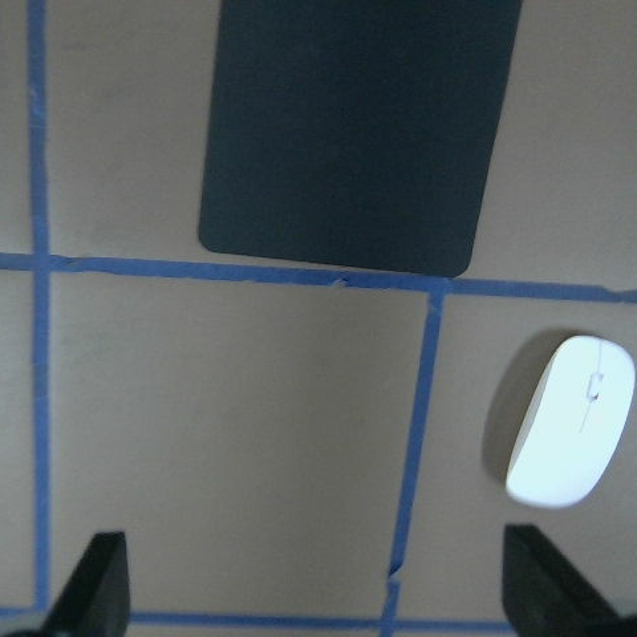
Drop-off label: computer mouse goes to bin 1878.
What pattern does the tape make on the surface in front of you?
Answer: A grid of straight lines
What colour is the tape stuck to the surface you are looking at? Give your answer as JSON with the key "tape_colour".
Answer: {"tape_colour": "blue"}
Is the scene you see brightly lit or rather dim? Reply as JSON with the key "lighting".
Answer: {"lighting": "rather dim"}
Could you work out how far sideways the hand needs to shift to line up with the mouse at (571, 422) in metres? Round it. Number only. Use signs: + is right.
Answer: 0.17
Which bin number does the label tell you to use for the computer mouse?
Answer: The label says to use bin 1878.
What's the forward offset of the mouse at (571, 422) from the fingertips along the tool axis in metres? Round it. Number only.
Answer: 0.21
